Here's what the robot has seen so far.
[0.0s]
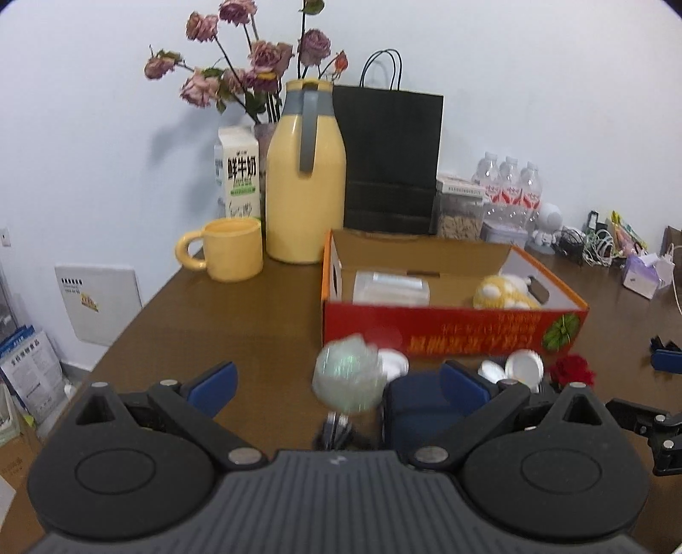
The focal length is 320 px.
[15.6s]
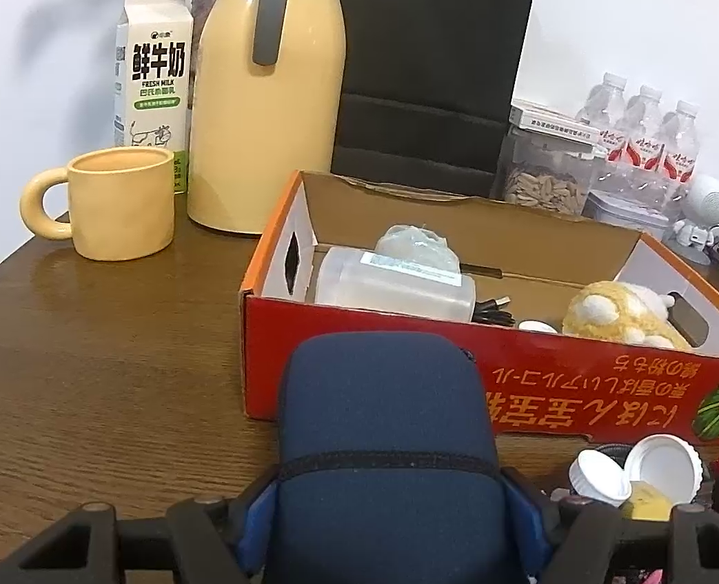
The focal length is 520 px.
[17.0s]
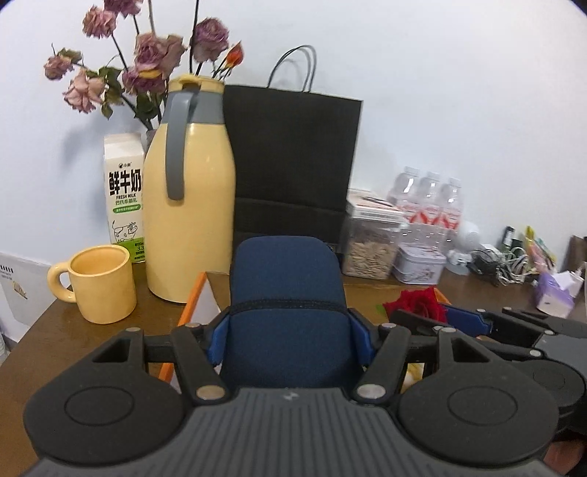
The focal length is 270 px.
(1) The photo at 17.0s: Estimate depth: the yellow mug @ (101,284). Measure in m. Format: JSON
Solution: {"value_m": 0.276}
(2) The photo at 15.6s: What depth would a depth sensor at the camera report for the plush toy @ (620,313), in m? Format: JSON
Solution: {"value_m": 0.306}
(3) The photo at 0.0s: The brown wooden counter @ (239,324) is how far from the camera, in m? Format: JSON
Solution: {"value_m": 0.374}
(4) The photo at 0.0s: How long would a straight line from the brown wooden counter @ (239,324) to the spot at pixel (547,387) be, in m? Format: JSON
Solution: {"value_m": 0.358}
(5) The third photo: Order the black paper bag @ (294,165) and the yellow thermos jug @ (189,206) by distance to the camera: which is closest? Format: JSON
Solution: {"value": "yellow thermos jug"}
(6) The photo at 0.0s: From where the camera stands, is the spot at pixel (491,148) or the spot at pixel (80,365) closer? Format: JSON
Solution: {"value": "spot at pixel (491,148)"}
